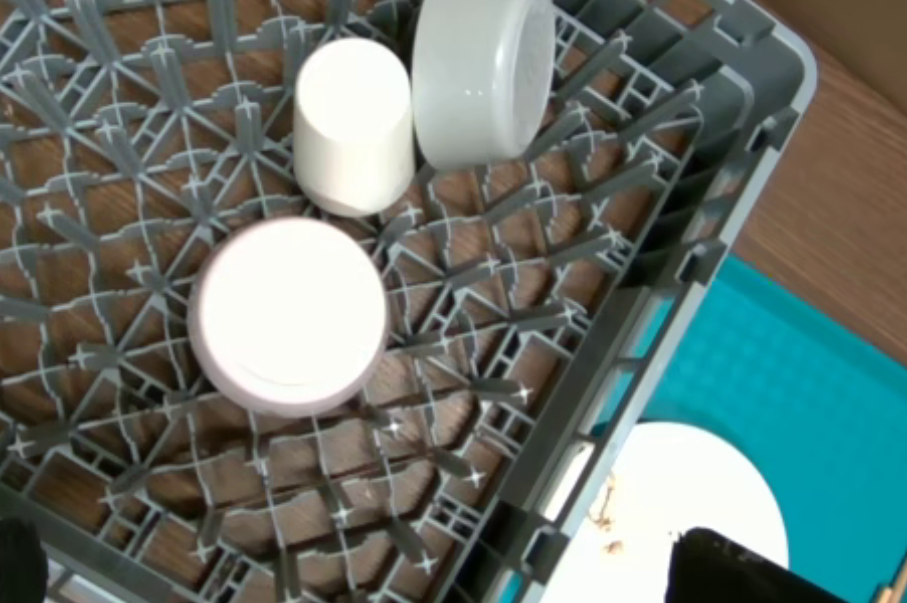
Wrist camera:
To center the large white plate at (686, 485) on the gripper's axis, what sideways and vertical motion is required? 228 millimetres right and 230 millimetres down
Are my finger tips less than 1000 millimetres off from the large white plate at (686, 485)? Yes
